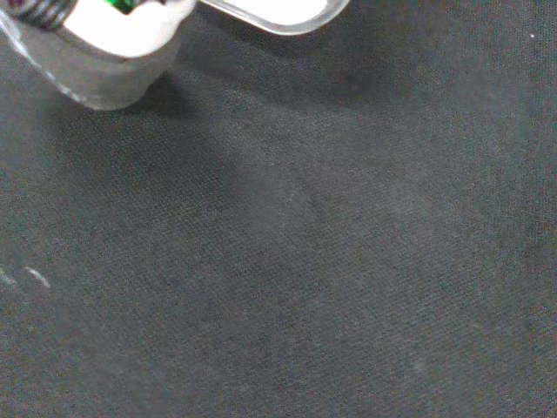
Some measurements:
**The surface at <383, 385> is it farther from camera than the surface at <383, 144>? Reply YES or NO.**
NO

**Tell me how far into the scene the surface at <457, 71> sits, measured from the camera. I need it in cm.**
14.2 cm

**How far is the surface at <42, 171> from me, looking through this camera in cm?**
11.9 cm

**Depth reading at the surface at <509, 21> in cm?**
15.1 cm

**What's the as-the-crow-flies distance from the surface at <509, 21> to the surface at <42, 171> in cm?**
12.9 cm

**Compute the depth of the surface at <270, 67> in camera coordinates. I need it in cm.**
13.6 cm

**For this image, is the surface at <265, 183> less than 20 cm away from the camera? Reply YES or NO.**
YES

